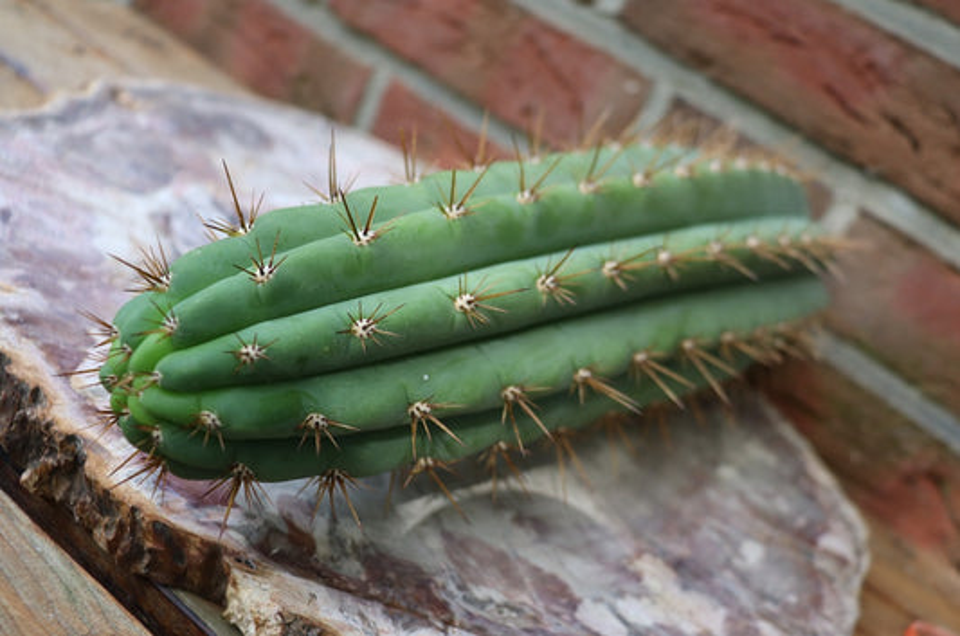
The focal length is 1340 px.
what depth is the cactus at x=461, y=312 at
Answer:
The cactus at x=461, y=312 sits about 19.3 inches away.
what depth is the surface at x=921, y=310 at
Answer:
The surface at x=921, y=310 sits about 27.9 inches away.
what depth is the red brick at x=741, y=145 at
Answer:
The red brick at x=741, y=145 sits about 29.5 inches away.
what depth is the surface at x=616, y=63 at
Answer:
The surface at x=616, y=63 sits about 30.4 inches away.
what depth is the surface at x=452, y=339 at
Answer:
The surface at x=452, y=339 sits about 19.5 inches away.
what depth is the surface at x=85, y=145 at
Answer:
The surface at x=85, y=145 sits about 25.2 inches away.
